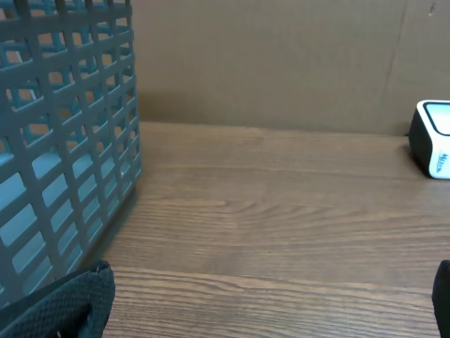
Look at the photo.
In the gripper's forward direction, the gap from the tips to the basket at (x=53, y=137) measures 12.1cm.
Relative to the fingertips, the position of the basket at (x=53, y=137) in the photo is higher.
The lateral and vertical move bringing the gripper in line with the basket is 14.4cm left and 0.3cm up.
